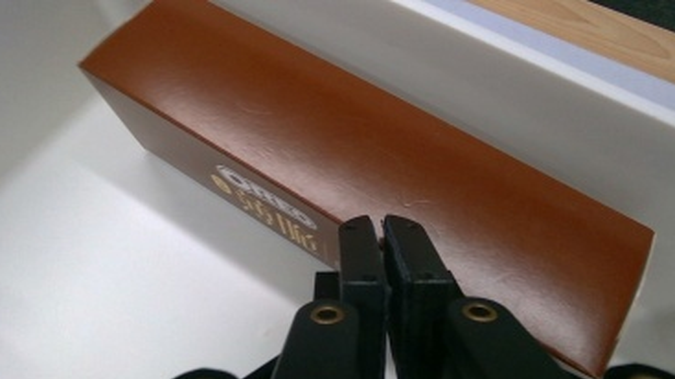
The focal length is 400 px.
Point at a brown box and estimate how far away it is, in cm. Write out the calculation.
Position in the image: (304, 144)
Edges: (99, 44), (624, 316)
Apparent size = √((624 − 99)² + (316 − 44)²) = 591 px
Actual size ≈ 18.7 cm
Depth = focal length × actual size ÷ apparent size = 400 × 18.7 ÷ 591 = 12.7 cm
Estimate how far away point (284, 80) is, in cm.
13.6
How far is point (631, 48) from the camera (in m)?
0.241
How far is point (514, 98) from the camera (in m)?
0.118
